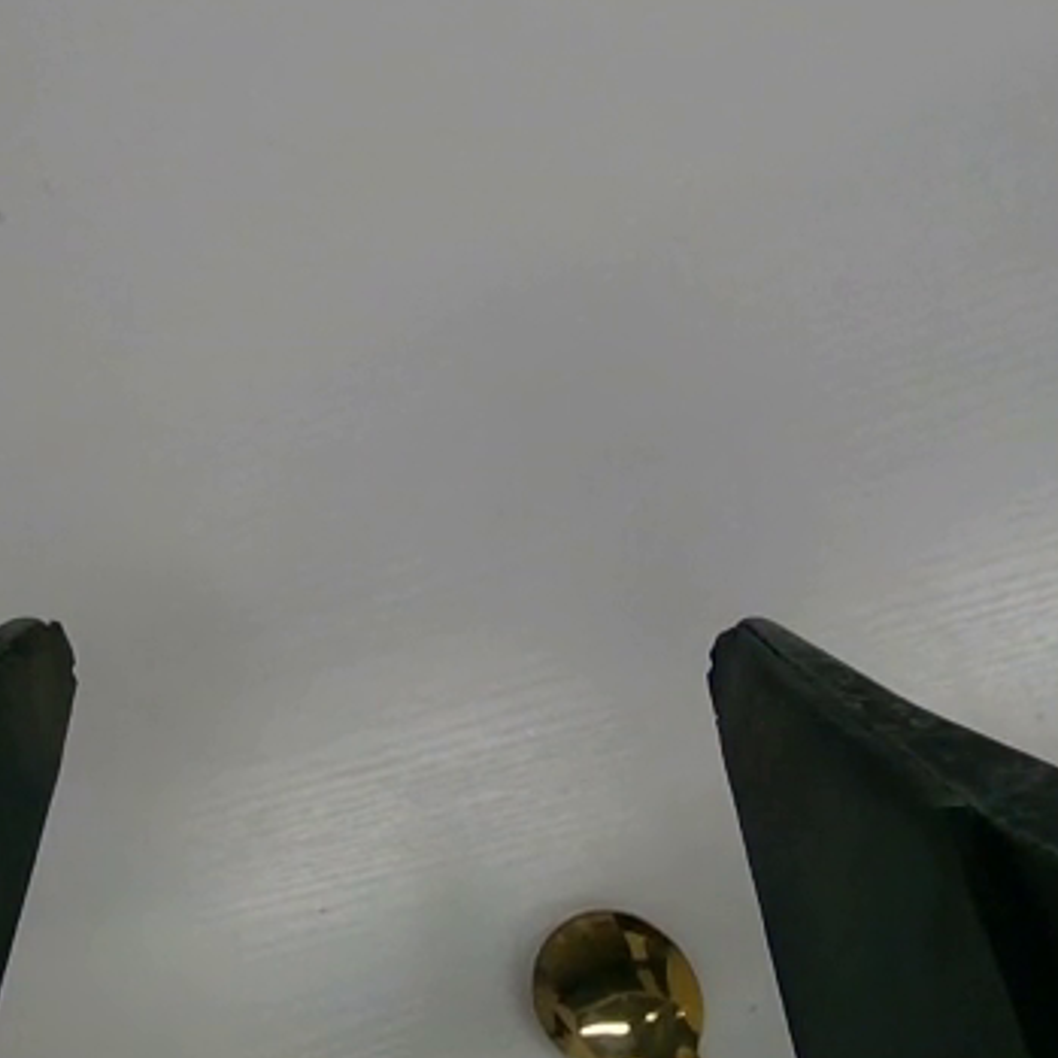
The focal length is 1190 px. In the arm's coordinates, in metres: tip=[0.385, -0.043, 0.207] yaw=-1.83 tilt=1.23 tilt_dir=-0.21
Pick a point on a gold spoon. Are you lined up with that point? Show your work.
Gold spoon: pixel (616, 992)
Going straight down, the gripper lands at: (512, 797)
Offset right in the picture ≈ 0.027 m
Offset up in the picture ≈ -0.050 m
Picture right, in the arm's axes = (cos(yaw), sin(yaw)) = (cos(-1.83), sin(-1.83)) = (-0.256, -0.967)
Picture up, in the arm's axes = (-sin(yaw), cos(yaw)) = (0.967, -0.256)
Move = offset right × picture right + offset up × picture up = 0.027 × (-0.256, -0.967) + (-0.050) × (0.967, -0.256) = (-0.055, -0.013) m
Target = tip + move = (0.385, -0.043) + (-0.055, -0.013) = (0.330, -0.056) m
Length of the move = √((-0.055)² + (-0.013)²) = 0.057 m
Lined up (within 0.02 m)? 0.057 ≥ 0.02, so no
